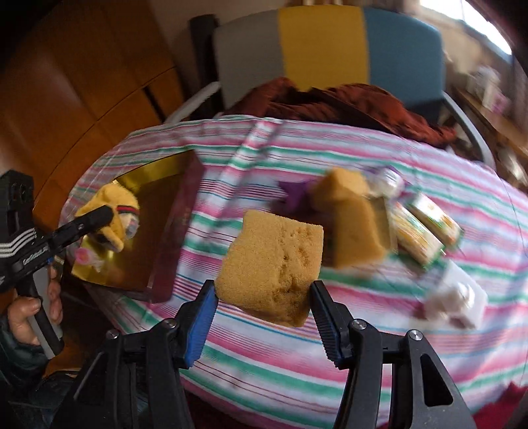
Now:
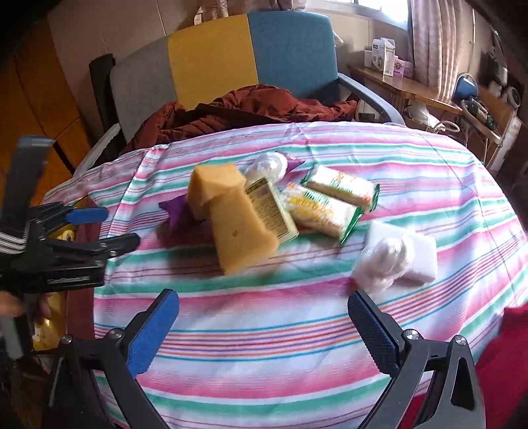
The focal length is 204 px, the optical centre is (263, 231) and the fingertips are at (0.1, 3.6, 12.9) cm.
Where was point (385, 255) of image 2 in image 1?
[453, 295]
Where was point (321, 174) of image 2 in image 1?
[422, 202]
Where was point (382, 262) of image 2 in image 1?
[448, 300]
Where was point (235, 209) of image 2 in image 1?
[358, 217]
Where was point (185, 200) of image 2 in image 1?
[307, 189]
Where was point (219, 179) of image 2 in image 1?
[350, 185]
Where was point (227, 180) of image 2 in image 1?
[355, 188]
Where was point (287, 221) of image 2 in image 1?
[391, 239]
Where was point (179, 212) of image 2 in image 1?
[299, 197]
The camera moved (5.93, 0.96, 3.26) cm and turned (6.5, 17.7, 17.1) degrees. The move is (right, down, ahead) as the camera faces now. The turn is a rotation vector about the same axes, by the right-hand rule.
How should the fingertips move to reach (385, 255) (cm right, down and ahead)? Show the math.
Same point in image 1: (453, 295)
Lens distortion: too large to triangulate
Depth by eye ≈ 14.9 cm
Right of the camera ≈ 10.4 cm
Down from the camera ≈ 2.1 cm
Offset = (right, down, depth) - fingertips = (10.4, 2.1, 14.9) - (0.1, 3.6, 12.9) = (10.3, -1.5, 2.0) cm
Would closing now pinch that exact spot? no
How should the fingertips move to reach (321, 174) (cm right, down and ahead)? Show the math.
Same point in image 1: (422, 202)
Lens distortion: too large to triangulate
Depth by eye ≈ 26.7 cm
Right of the camera ≈ 8.1 cm
Down from the camera ≈ -7.9 cm
Offset = (right, down, depth) - fingertips = (8.1, -7.9, 26.7) - (0.1, 3.6, 12.9) = (8.0, -11.5, 13.8) cm
Would closing now pinch that exact spot? no
